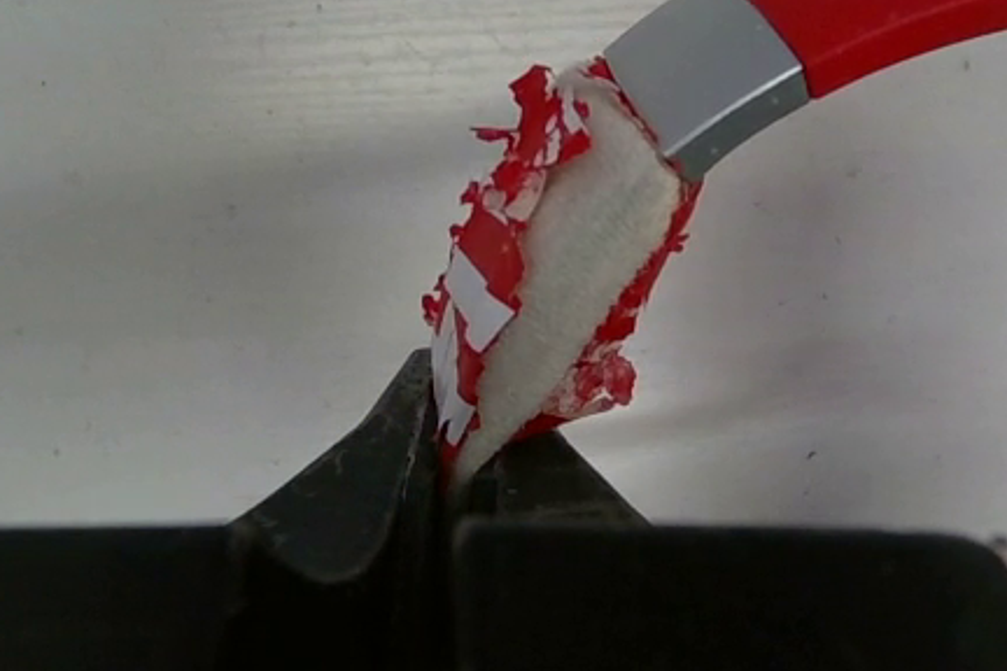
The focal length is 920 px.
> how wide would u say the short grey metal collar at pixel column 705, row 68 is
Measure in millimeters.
14 mm
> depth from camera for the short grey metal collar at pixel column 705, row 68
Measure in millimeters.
85 mm
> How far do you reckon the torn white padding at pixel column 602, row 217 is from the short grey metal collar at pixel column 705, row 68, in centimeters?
1.7 cm
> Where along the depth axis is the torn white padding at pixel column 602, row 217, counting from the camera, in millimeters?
86 mm
